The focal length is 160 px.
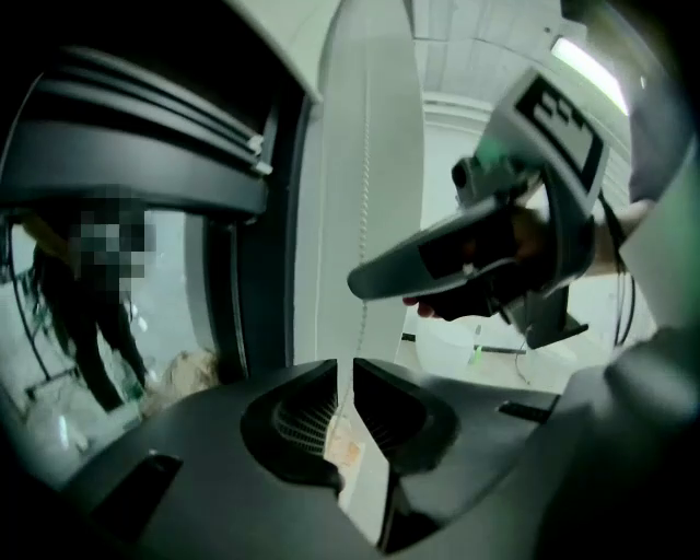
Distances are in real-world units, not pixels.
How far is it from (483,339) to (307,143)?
84.68 inches

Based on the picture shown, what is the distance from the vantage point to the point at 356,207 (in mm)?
277

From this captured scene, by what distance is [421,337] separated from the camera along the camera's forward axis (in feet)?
4.301

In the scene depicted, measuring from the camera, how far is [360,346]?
31.7 centimetres

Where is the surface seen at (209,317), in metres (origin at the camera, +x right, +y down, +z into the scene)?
(-0.414, 0.112, 0.392)

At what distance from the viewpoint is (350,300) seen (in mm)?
308

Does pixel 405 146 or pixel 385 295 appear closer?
pixel 385 295

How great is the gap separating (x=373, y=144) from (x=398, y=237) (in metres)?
0.181

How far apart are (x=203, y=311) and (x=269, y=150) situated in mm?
473

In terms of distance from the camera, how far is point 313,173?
0.939 ft

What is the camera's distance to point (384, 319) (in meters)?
0.297

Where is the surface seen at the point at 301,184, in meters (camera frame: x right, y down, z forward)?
(-0.097, -0.191, 0.295)

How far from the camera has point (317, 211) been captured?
0.971ft

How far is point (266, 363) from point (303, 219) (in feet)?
1.134

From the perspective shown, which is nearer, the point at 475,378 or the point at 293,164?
the point at 293,164

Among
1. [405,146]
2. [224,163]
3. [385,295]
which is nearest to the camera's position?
[385,295]

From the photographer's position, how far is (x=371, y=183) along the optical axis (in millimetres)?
264
